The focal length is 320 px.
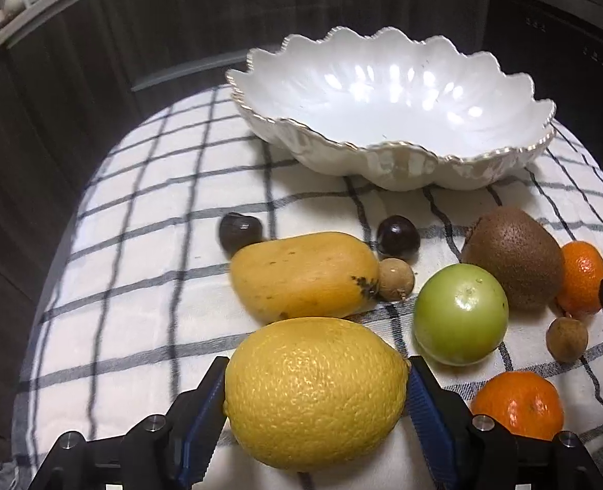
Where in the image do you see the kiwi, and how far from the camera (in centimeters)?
(514, 258), 13.1 centimeters

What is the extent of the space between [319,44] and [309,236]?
0.931 ft

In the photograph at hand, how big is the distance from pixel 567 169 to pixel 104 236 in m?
0.45

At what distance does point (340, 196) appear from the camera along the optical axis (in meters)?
0.23

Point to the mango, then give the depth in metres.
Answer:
(304,274), 0.145 metres

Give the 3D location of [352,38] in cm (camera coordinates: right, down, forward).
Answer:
(5.7, -25.6, 32.5)

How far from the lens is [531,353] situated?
0.440 feet

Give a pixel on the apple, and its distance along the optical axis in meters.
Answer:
(461, 313), 0.118 meters

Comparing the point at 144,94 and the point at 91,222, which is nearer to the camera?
the point at 91,222

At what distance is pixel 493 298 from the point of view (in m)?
0.12

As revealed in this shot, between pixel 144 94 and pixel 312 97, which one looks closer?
pixel 312 97

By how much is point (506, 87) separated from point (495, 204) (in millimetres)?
153

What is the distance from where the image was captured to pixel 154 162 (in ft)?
0.95

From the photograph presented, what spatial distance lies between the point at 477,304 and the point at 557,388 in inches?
3.32

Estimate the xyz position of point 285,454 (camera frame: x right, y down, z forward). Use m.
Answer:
(-0.005, 0.059, 0.076)

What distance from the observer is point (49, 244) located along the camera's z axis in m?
0.79

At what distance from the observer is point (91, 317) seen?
177mm

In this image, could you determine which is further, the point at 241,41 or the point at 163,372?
the point at 241,41

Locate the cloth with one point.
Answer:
(158, 291)

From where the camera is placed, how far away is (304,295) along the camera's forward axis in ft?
0.47

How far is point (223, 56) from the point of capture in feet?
2.35

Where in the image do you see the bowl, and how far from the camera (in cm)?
(391, 96), 32.1 cm

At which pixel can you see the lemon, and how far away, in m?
(317, 391), 0.079 m
